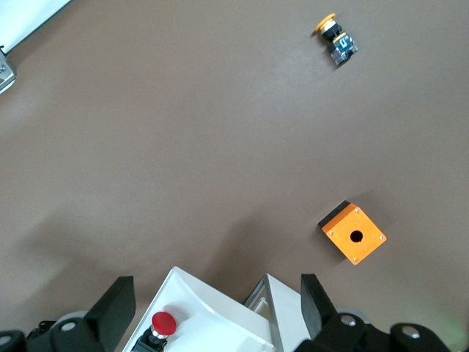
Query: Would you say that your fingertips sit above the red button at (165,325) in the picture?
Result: Yes.
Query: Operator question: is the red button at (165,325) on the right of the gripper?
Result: No.
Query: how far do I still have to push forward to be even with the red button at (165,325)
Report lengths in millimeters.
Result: 213 millimeters.
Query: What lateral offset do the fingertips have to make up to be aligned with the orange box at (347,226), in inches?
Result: Around 8.0 inches to the right.
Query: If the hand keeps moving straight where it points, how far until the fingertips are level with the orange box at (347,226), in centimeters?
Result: Something like 31.1 centimeters.
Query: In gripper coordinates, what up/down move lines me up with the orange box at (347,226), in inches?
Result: For the arm to point straight at the orange box at (347,226), its up/down shift in the gripper's frame is 2.4 inches down.
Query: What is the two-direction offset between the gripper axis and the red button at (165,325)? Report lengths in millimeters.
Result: It's 87 millimeters to the left and 174 millimeters down in the gripper's frame.
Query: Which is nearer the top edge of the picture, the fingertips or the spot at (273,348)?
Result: The fingertips are nearer the top of the picture than the spot at (273,348).
